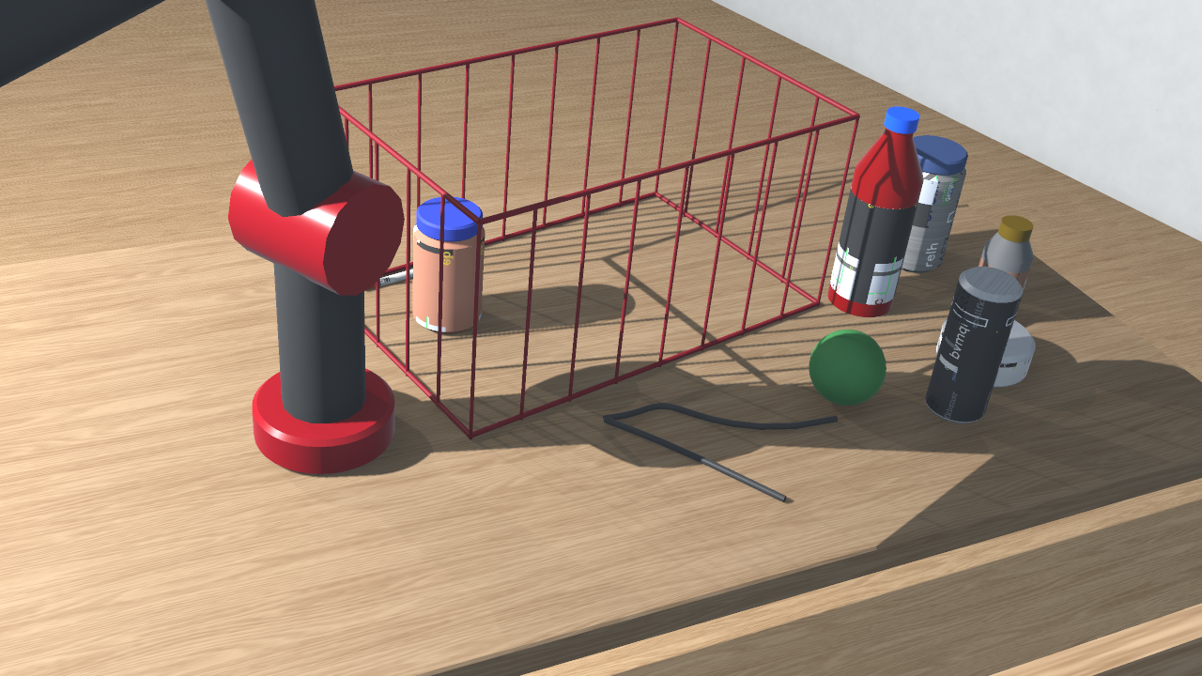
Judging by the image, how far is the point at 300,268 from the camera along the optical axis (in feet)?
3.091

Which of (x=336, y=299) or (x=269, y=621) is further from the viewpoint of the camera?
(x=336, y=299)

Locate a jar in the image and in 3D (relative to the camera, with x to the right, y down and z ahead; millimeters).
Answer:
(454, 266), at (-129, -63, 1167)

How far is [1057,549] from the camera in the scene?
238.0cm

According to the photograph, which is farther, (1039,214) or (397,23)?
(397,23)

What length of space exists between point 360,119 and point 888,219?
2.541 meters

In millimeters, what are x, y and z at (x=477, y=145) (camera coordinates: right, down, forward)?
(-324, -507, 3499)

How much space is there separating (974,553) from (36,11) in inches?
78.73

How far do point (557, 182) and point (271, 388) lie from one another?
2343mm

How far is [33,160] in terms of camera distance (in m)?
3.223

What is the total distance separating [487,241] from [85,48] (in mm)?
2880

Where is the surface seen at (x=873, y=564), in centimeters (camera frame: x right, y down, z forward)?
(21.2, 17.6, 103.7)

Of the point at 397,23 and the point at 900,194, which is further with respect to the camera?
the point at 397,23

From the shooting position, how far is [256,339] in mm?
1180

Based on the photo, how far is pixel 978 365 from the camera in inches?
44.45

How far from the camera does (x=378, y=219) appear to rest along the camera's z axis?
955 mm

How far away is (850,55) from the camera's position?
4.145 meters

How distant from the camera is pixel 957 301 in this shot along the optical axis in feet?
3.667
